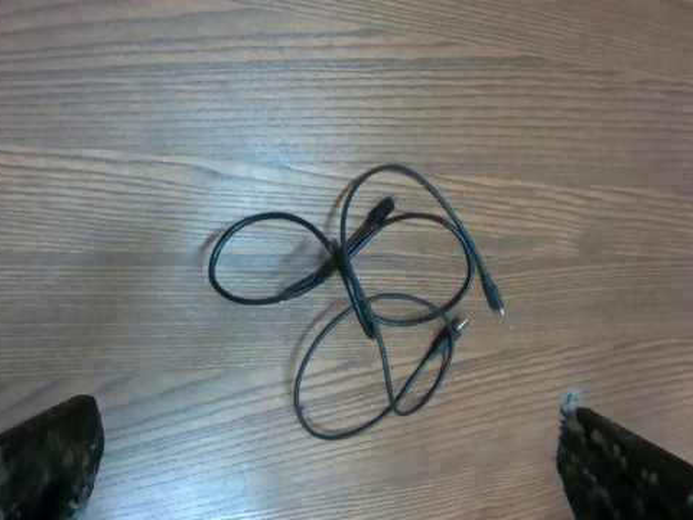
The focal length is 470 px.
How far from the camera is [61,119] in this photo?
0.32 metres

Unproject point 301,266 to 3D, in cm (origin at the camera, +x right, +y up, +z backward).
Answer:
(-3.7, -0.5, -38.5)

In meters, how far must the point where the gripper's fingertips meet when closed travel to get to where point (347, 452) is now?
0.34

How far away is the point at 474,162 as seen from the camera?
435 millimetres

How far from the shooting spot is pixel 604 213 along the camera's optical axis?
1.608ft

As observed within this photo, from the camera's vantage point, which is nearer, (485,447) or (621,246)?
(485,447)

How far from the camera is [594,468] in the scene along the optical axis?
0.278ft

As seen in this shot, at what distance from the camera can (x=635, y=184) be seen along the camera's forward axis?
50.2 cm

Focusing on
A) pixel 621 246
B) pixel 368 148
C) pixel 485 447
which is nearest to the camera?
pixel 368 148

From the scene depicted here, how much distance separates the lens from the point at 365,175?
15.71 inches

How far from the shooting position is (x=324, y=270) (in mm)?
389

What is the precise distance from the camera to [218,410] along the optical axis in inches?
14.51

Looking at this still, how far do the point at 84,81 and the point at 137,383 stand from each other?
0.728 ft

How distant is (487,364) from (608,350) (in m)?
0.15

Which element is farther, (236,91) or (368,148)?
(368,148)

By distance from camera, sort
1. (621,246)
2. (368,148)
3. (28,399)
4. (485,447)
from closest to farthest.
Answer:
1. (28,399)
2. (368,148)
3. (485,447)
4. (621,246)

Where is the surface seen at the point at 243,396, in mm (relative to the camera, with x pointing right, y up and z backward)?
(-83, -109, -375)

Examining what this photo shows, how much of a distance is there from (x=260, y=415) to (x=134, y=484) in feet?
0.34

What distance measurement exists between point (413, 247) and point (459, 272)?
0.173 feet

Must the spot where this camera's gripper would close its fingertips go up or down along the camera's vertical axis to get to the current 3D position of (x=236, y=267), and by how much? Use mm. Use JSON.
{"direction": "up", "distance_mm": 28}

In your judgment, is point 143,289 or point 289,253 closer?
point 143,289

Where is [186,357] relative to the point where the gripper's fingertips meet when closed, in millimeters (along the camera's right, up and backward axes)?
(-120, -41, -263)

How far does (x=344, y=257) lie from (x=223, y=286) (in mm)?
101

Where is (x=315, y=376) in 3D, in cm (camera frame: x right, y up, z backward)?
(-2.6, -9.8, -39.4)

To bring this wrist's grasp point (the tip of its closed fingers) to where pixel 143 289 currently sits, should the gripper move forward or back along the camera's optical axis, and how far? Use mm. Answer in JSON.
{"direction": "forward", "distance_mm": 251}

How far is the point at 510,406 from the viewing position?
1.517 ft
